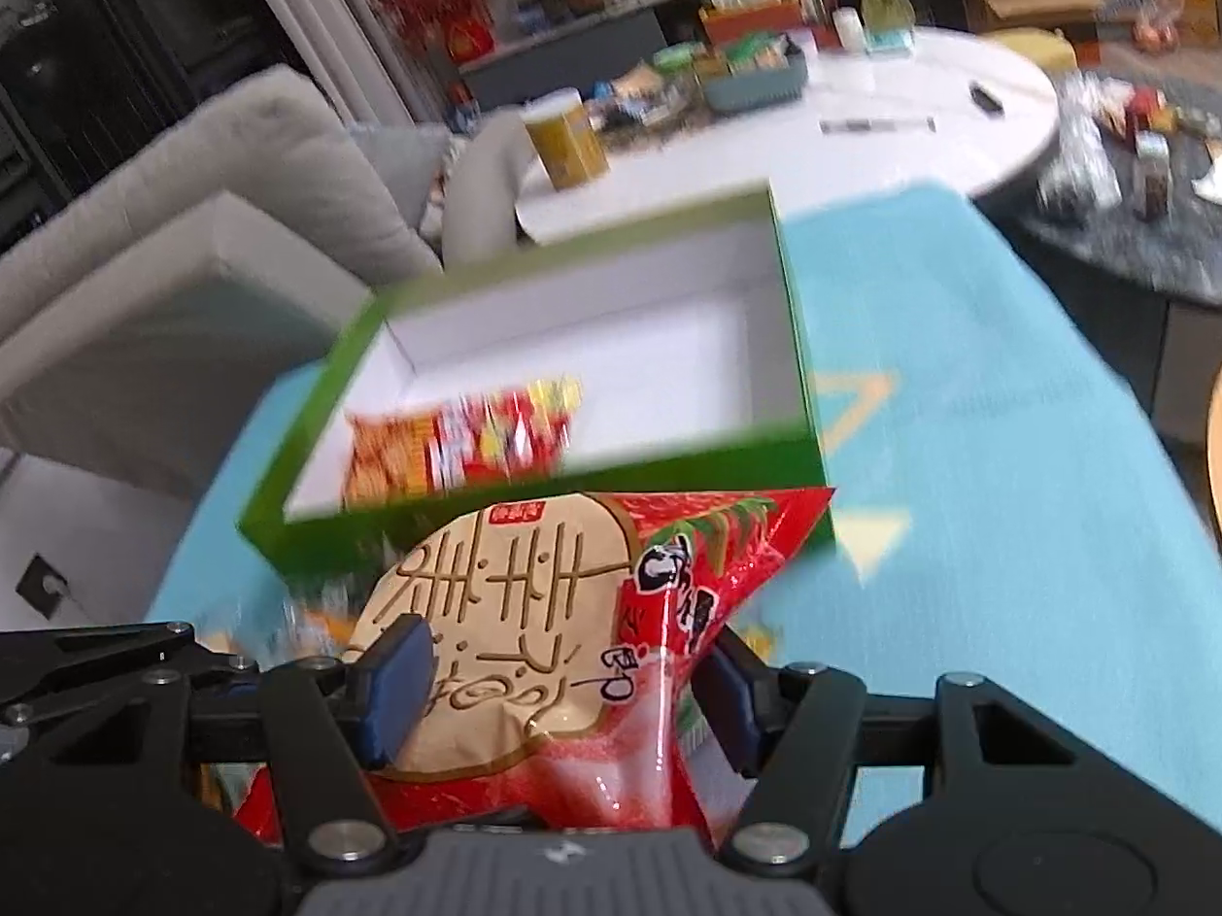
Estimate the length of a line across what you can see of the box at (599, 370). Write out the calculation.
True size: about 28.8 cm
Edges: (291, 427), (800, 333)
Size in the image = sqrt((800 - 291)^2 + (427 - 333)^2) = 518 px
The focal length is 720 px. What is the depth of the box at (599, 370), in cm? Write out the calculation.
Depth = focal length * true size / size in the image = 720 * 28.8 / 518 = 40.0 cm
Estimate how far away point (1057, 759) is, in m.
0.062
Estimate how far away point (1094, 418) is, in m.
0.255
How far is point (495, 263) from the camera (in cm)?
43.8
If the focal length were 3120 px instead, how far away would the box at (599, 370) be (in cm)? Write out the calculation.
Depth = focal length * true size / size in the image = 3120 * 28.8 / 518 = 173.5 cm
